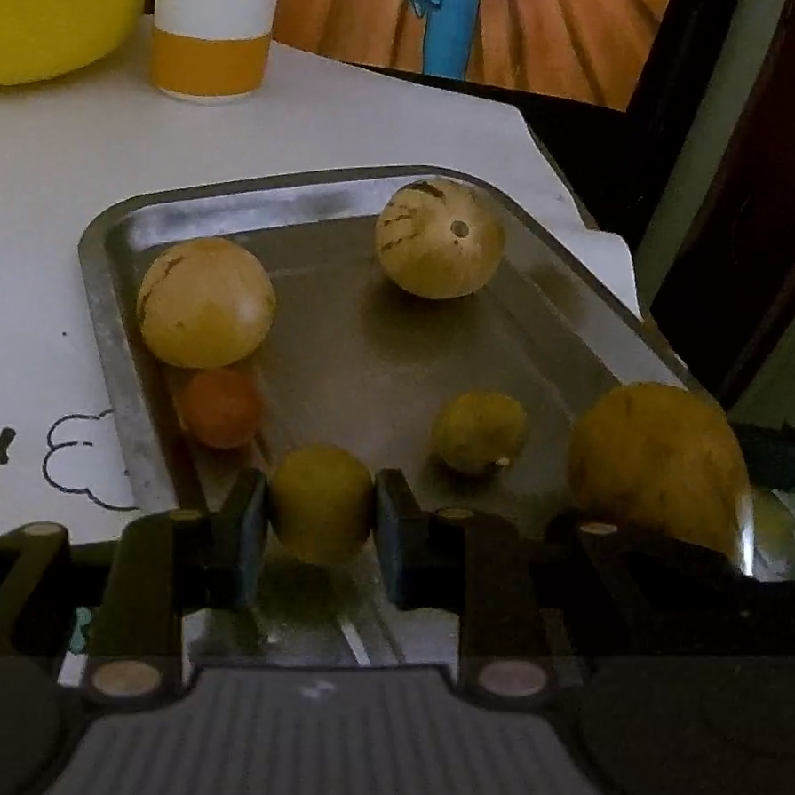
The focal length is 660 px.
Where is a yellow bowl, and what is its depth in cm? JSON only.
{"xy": [20, 14], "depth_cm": 32.2}
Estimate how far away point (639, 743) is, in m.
0.04
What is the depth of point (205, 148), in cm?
35.4
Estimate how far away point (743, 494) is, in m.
0.14
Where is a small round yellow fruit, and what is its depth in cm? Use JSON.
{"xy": [320, 503], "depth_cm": 12.7}
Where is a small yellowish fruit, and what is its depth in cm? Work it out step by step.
Pixel: (478, 433)
Endpoints: (458, 477), (498, 392)
Apparent size = √((498 - 458)² + (477 - 392)²) = 94 px
Actual size ≈ 2.9 cm
Distance = focal length · actual size / apparent size = 660 · 2.9 / 94 = 20.4 cm
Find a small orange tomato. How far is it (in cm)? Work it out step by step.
Pixel: (218, 407)
Endpoints: (177, 414), (261, 405)
Apparent size = √((261 - 177)² + (414 - 405)²) = 84 px
Actual size ≈ 2.6 cm
Distance = focal length · actual size / apparent size = 660 · 2.6 / 84 = 20.4 cm
